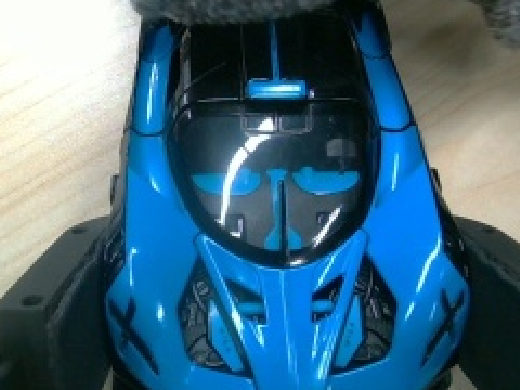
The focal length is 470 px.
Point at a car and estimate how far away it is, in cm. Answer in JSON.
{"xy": [287, 293], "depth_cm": 7.5}
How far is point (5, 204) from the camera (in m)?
0.121
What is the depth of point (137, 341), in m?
0.073
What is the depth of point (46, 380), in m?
0.064
